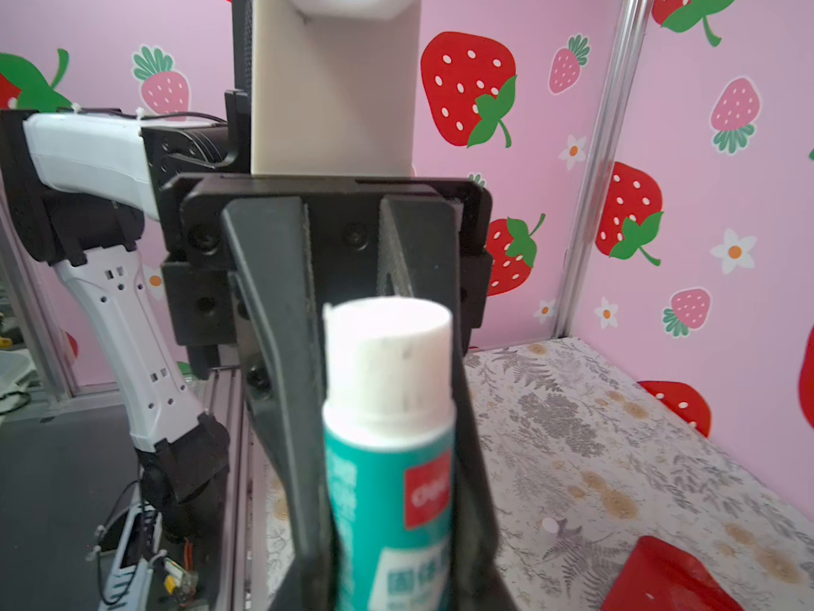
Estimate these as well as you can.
In gripper coordinates, the offset from the fingertips to the glue stick at (392, 509) is 0 centimetres right, 4 centimetres up and 2 centimetres back.
